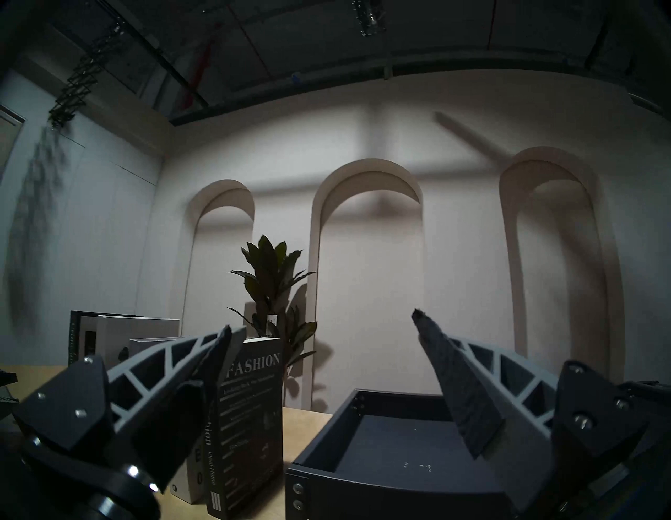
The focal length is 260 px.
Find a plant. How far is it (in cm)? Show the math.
Location: (271, 282)
Edge pixels: (244, 255), (312, 335)
Apparent span = √((312 − 244)² + (335 − 255)²) = 105 px
Physical span ≈ 67.5 cm
Distance from the camera = focal length × physical span ÷ apparent span = 260 × 67.5 ÷ 105 = 167.1 cm
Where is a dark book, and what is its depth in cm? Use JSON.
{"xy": [243, 430], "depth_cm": 34.9}
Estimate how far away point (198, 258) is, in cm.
233.3
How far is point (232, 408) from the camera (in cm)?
33.4
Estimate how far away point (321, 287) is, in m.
1.95
